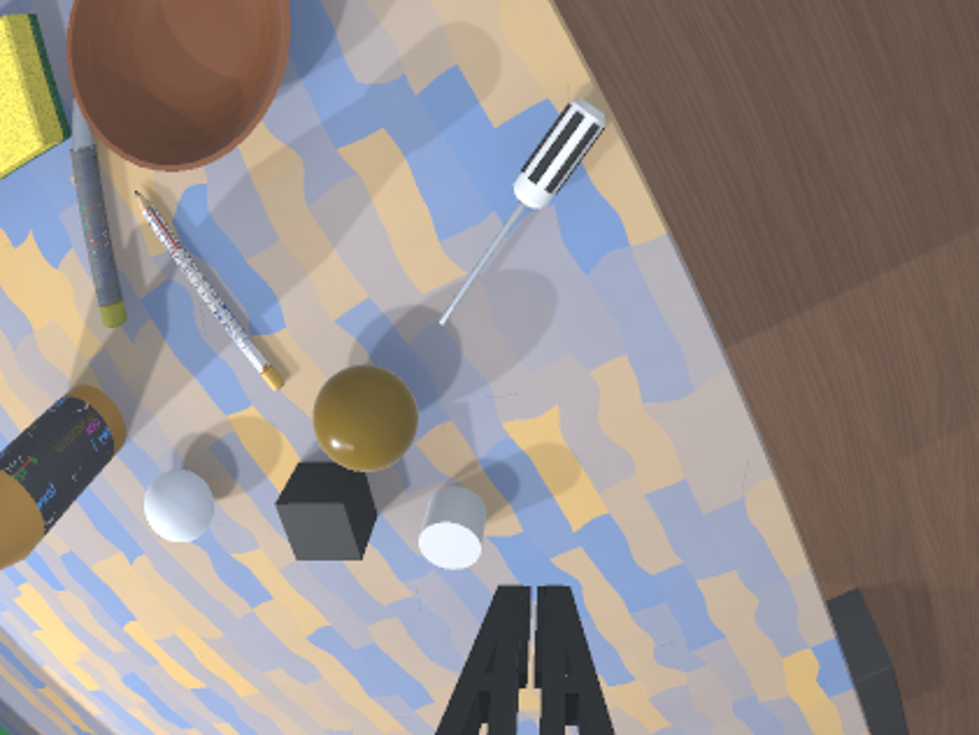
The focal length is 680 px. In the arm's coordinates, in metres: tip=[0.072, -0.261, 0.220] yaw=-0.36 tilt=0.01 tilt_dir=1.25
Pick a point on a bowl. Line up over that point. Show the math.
Bowl: at (177, 43)
Going straight down, the gripper lands at: (553, 232)
Offset right in the image: about -0.171 m
Offset up in the image: about 0.098 m
Image right, in the arm's axes = (cos(yaw), sin(yaw)) = (cos(-0.36), sin(-0.36)) = (0.936, -0.352)
Image up, in the arm's axes = (-sin(yaw), cos(yaw)) = (0.352, 0.936)
Move = offset right * image right + offset up * image up = -0.171 * (0.936, -0.352) + 0.098 * (0.352, 0.936) = (-0.126, 0.152) m
New position = tip + move = (0.072, -0.261) + (-0.126, 0.152) = (-0.054, -0.109) m
Distance to move = sqrt((-0.126)^2 + 0.152^2) = 0.197 m
Lined up before the move (within 0.02 m)? 0.197 >= 0.02, so no
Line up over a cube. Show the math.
Cube: at (326, 512)
Going straight down, the gripper lands at: (553, 232)
Offset right in the image: about -0.112 m
Offset up in the image: about -0.131 m
Image right, in the arm's axes = (cos(yaw), sin(yaw)) = (cos(-0.36), sin(-0.36)) = (0.936, -0.352)
Image up, in the arm's axes = (-sin(yaw), cos(yaw)) = (0.352, 0.936)
Move = offset right * image right + offset up * image up = -0.112 * (0.936, -0.352) + (-0.131) * (0.352, 0.936) = (-0.151, -0.083) m
New position = tip + move = (0.072, -0.261) + (-0.151, -0.083) = (-0.079, -0.344) m
Distance to move = sqrt((-0.151)^2 + (-0.083)^2) = 0.172 m
Lined up before the move (within 0.02 m)? 0.172 >= 0.02, so no
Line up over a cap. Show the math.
Cap: at (454, 529)
Going straight down, the gripper lands at: (553, 232)
Offset right in the image: about -0.049 m
Offset up in the image: about -0.143 m
Image right, in the arm's axes = (cos(yaw), sin(yaw)) = (cos(-0.36), sin(-0.36)) = (0.936, -0.352)
Image up, in the arm's axes = (-sin(yaw), cos(yaw)) = (0.352, 0.936)
Move = offset right * image right + offset up * image up = -0.049 * (0.936, -0.352) + (-0.143) * (0.352, 0.936) = (-0.096, -0.117) m
New position = tip + move = (0.072, -0.261) + (-0.096, -0.117) = (-0.024, -0.378) m
Distance to move = sqrt((-0.096)^2 + (-0.117)^2) = 0.151 m
Lined up before the move (within 0.02 m)? 0.151 >= 0.02, so no
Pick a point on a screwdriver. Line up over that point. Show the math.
Screwdriver: at (545, 175)
Going straight down, the gripper lands at: (553, 232)
Offset right in the image: about -0.002 m
Offset up in the image: about 0.029 m
Image right, in the arm's axes = (cos(yaw), sin(yaw)) = (cos(-0.36), sin(-0.36)) = (0.936, -0.352)
Image up, in the arm's axes = (-sin(yaw), cos(yaw)) = (0.352, 0.936)
Move = offset right * image right + offset up * image up = -0.002 * (0.936, -0.352) + 0.029 * (0.352, 0.936) = (0.008, 0.028) m
New position = tip + move = (0.072, -0.261) + (0.008, 0.028) = (0.080, -0.233) m
Distance to move = sqrt(0.008^2 + 0.028^2) = 0.029 m
Lined up before the move (within 0.02 m)? 0.029 >= 0.02, so no
